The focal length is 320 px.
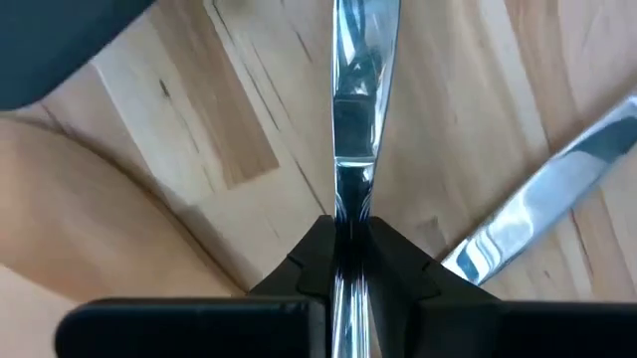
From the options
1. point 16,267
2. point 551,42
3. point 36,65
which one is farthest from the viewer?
point 16,267

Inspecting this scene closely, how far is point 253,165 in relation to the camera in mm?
131

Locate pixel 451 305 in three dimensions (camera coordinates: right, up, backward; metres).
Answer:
(0.020, -0.019, -0.050)

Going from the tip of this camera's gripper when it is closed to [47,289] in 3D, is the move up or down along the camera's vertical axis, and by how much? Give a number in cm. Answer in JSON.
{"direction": "down", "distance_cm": 3.0}

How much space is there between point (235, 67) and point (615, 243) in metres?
0.169

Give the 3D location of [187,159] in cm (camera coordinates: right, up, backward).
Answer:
(-5.5, 0.9, -13.1)

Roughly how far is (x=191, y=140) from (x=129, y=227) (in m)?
0.044

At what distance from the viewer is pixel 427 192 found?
130 mm

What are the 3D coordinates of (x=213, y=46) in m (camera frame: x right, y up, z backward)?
(-0.041, 0.052, -0.123)

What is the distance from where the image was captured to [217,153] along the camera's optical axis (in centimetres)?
13.0

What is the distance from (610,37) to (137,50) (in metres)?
0.177

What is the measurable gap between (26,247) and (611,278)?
0.248m

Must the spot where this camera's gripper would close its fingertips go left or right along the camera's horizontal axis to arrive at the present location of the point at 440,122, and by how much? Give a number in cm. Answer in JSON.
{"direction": "right", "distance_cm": 3.6}

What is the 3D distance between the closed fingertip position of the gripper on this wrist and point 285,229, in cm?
3.5

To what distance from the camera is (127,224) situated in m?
0.132

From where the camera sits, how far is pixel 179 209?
133 millimetres

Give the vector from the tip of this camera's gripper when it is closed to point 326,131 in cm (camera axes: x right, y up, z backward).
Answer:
(-0.8, 3.9, -1.7)

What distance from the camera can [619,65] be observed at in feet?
0.388

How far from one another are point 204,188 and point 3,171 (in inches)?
3.25

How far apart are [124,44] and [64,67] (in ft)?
0.159

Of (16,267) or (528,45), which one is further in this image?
(16,267)

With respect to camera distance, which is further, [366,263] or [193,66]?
[193,66]

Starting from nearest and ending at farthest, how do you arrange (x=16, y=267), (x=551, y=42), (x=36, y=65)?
1. (x=36, y=65)
2. (x=551, y=42)
3. (x=16, y=267)

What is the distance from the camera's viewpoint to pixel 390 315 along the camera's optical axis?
0.075 metres

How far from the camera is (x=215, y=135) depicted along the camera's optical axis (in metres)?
0.129

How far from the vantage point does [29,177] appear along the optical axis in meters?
0.131

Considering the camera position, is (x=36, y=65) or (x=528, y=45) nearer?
(x=36, y=65)
